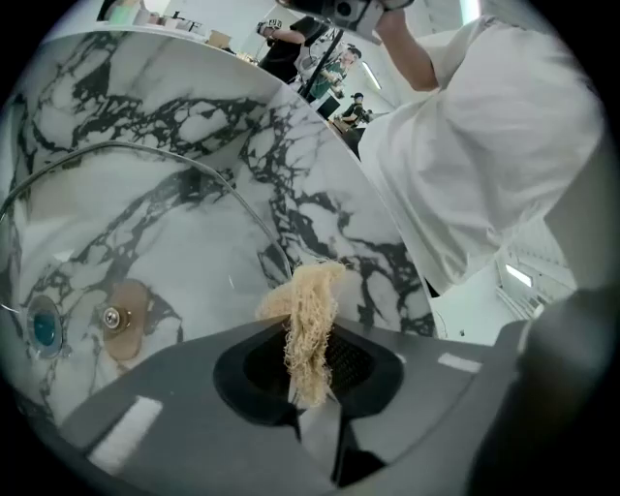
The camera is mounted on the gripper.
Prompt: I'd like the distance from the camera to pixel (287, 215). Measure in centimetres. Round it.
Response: 14

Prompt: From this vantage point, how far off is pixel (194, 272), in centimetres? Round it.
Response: 13

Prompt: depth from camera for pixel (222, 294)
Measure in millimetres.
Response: 146

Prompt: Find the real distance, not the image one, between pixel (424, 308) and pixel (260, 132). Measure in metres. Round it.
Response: 0.25

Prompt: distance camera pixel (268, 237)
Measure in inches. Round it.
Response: 7

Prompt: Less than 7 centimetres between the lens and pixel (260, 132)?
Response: Nope.

